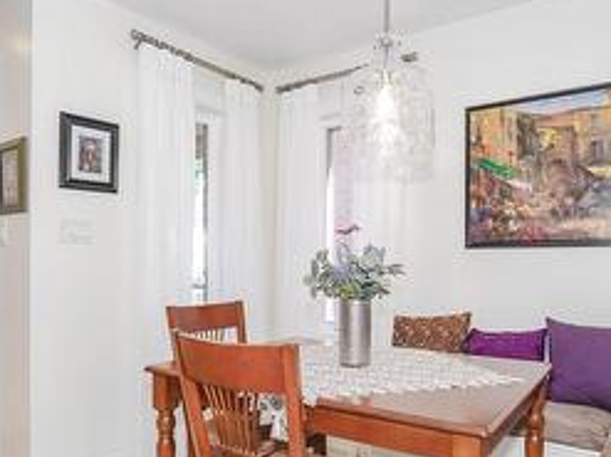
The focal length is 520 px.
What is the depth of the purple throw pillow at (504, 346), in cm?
254.1
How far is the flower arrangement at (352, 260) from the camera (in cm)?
193.3
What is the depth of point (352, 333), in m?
1.972
